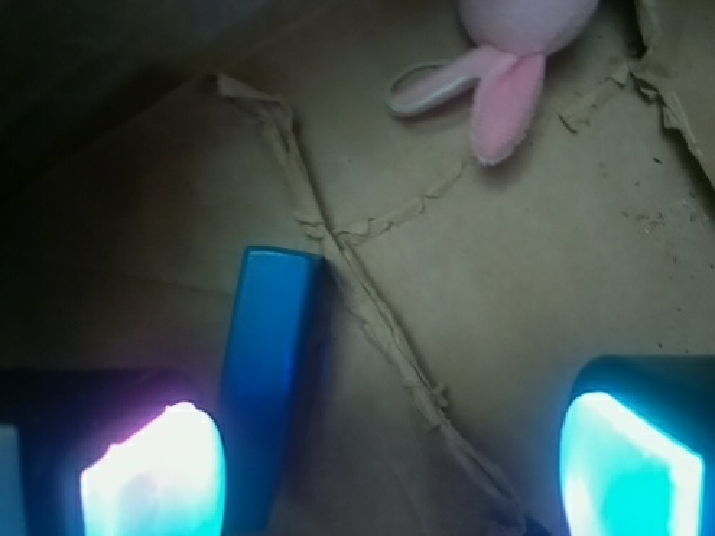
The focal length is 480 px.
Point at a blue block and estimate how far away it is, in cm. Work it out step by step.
Pixel: (275, 299)
Edges: (222, 383), (296, 396)
Size in the image = sqrt((296 - 222)^2 + (396 - 383)^2) = 75 px
Real size: about 1.8 cm
Depth = focal length * real size / size in the image = 480 * 1.8 / 75 = 11.5 cm
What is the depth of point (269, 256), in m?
0.112
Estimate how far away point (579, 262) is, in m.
0.147
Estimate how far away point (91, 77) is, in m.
0.129
